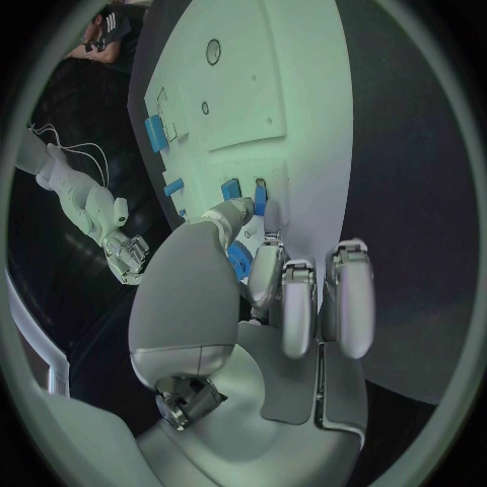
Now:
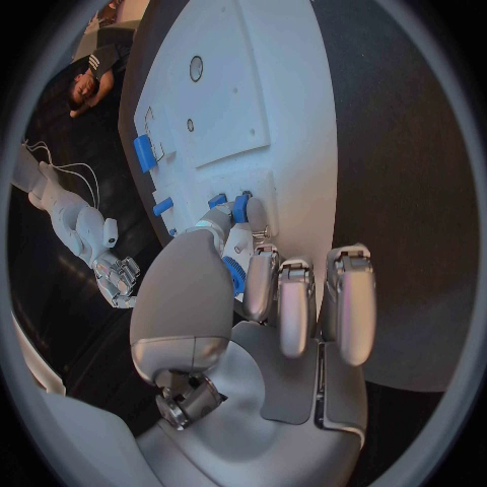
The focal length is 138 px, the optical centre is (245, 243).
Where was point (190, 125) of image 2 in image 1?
[205, 108]
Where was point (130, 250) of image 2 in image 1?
[138, 227]
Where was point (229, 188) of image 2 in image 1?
[243, 174]
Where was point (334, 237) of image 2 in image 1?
[342, 235]
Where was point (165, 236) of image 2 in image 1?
[174, 217]
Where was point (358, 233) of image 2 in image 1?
[366, 233]
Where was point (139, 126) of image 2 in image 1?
[150, 106]
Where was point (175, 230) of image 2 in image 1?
[184, 211]
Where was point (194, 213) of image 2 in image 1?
[205, 196]
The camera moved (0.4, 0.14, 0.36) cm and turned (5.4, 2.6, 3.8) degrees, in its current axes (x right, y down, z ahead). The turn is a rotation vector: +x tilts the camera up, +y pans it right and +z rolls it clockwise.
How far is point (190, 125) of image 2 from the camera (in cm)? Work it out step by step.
In image 1: (205, 108)
Lens distortion: too large to triangulate
Depth ≈ 12.6 cm
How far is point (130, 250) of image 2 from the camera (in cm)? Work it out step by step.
In image 1: (138, 227)
Lens distortion: too large to triangulate
Depth ≈ 89.8 cm
